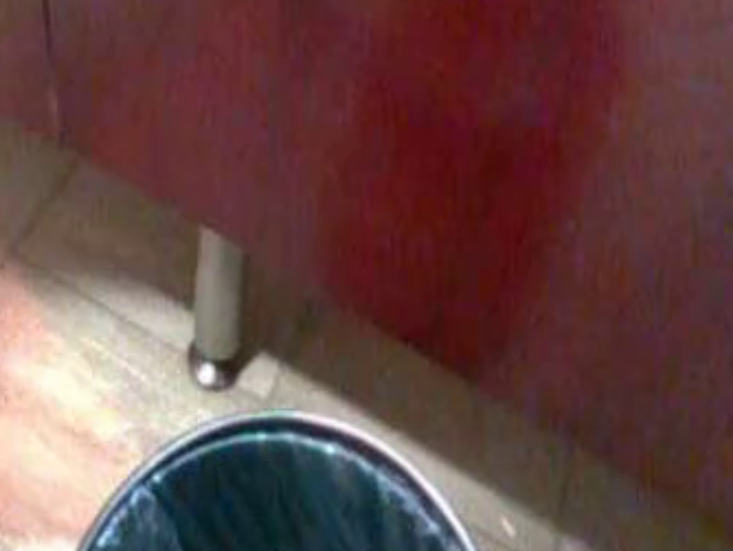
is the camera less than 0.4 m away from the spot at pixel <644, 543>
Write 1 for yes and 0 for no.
0
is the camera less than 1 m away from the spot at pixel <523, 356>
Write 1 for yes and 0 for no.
1
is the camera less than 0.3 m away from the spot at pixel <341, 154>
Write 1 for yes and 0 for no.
0
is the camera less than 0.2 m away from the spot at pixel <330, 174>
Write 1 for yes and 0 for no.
0
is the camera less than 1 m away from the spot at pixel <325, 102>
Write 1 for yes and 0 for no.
1
